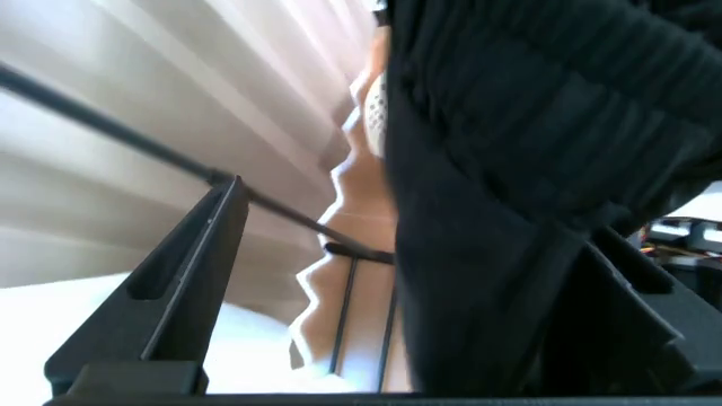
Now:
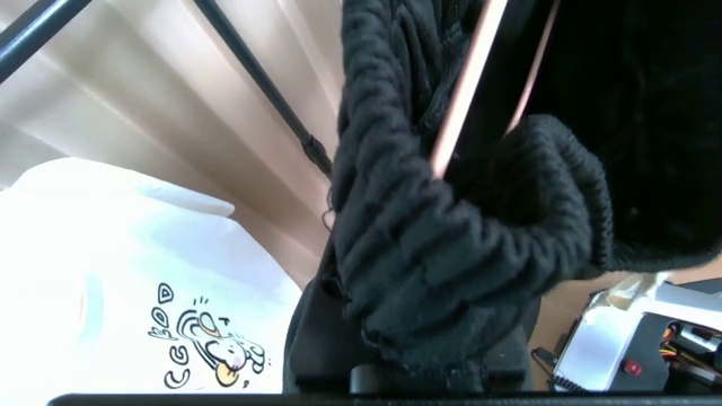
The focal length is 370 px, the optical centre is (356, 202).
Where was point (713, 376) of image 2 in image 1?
[693, 260]
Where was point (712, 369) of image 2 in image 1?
[689, 252]
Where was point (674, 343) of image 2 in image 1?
[650, 239]
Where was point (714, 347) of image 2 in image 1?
[686, 231]
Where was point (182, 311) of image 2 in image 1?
out of view
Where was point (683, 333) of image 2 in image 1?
[654, 227]
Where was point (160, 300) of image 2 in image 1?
out of view
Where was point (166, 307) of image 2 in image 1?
out of view
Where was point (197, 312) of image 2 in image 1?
out of view
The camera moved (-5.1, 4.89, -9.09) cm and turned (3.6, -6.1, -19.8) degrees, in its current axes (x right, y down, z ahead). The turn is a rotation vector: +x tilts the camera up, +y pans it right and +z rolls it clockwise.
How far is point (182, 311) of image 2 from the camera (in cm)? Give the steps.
Match in image 1: out of view, so can't triangulate
Depth by eye ≈ 58.5 cm
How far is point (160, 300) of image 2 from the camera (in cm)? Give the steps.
Match in image 1: out of view, so can't triangulate
Depth by eye ≈ 54.7 cm
